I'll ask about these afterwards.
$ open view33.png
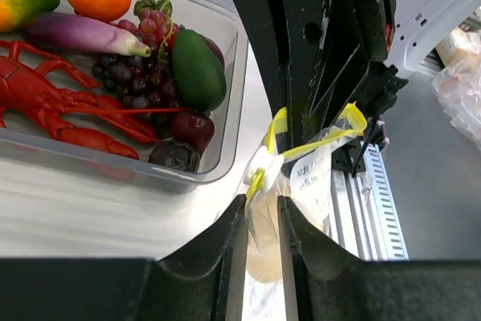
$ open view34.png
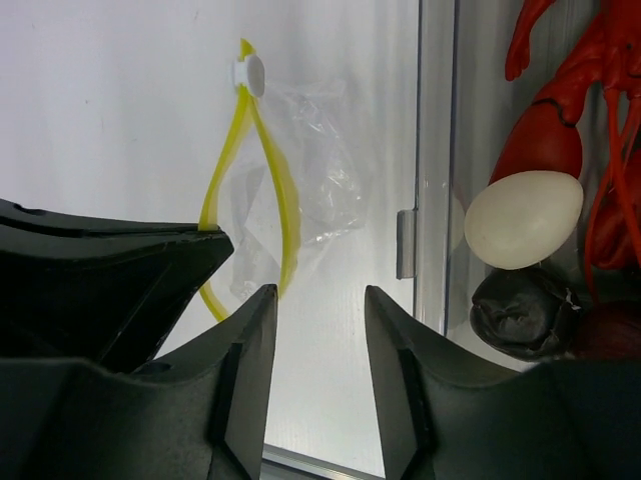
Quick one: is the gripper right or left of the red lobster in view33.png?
right
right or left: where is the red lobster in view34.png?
right
